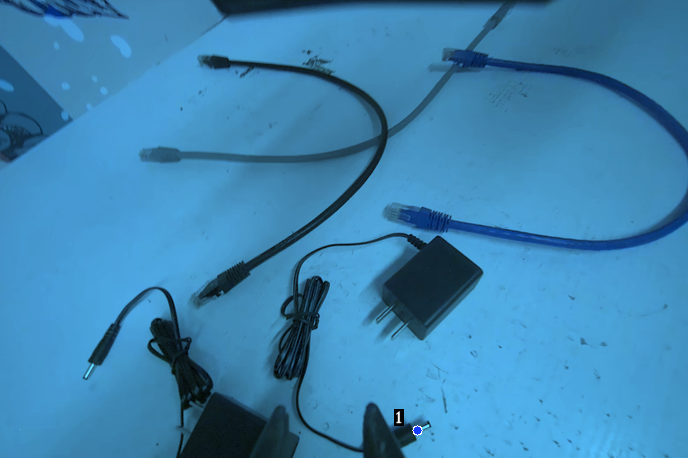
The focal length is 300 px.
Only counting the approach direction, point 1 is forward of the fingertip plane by 4 cm.
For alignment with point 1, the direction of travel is right.
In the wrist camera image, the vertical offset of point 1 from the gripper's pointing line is 7 cm down.
